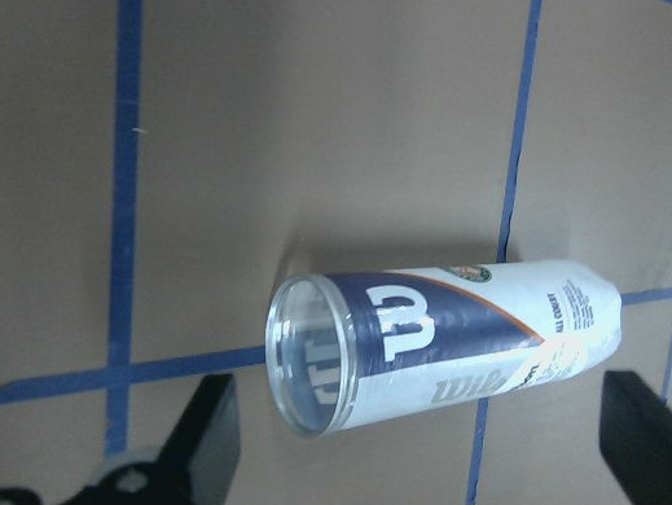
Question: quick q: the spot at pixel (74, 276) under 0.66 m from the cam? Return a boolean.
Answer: true

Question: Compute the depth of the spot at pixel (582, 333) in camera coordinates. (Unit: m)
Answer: I'd estimate 0.336 m.

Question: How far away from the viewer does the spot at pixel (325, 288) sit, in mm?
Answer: That's 275 mm.

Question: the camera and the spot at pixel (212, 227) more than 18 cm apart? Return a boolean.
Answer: true

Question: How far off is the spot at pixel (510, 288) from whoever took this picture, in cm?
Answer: The camera is 32.1 cm from the spot at pixel (510, 288).

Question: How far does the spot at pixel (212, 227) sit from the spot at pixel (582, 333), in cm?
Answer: It's about 21.0 cm.

